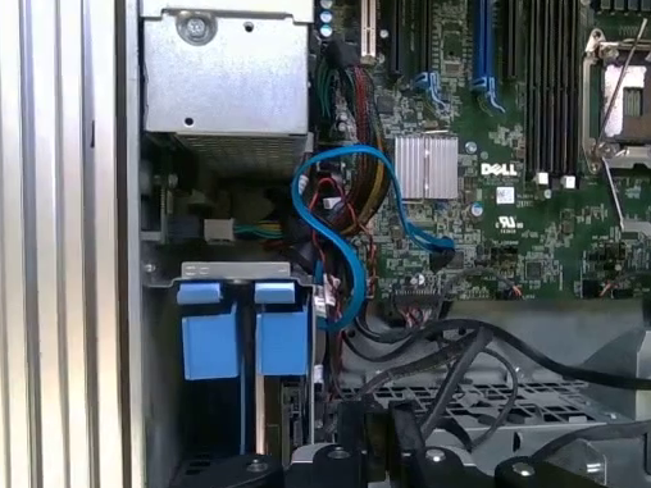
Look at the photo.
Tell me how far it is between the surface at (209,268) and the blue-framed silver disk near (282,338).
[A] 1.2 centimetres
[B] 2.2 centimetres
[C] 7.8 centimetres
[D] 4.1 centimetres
D
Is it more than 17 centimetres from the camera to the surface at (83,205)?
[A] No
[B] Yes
B
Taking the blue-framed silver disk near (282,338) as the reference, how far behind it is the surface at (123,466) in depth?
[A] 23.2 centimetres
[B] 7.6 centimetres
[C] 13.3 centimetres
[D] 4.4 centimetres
C
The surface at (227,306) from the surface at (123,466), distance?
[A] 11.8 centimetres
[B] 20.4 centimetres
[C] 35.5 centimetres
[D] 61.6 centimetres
B
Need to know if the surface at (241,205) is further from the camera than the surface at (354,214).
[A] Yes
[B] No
A
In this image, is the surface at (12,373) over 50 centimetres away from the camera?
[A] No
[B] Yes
A
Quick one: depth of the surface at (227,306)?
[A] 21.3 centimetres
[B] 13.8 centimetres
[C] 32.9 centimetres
A
